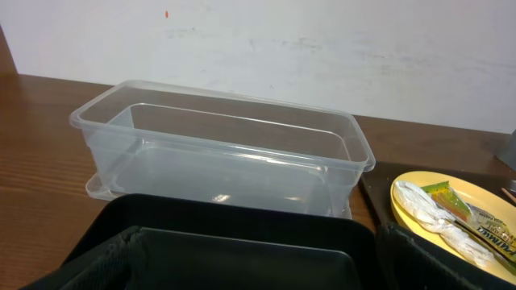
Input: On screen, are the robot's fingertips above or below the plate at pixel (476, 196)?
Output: Below.
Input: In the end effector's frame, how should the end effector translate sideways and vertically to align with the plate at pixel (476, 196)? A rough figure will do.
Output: 31 cm right, then 16 cm down.
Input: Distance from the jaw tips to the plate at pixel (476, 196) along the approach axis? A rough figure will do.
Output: 24 cm.
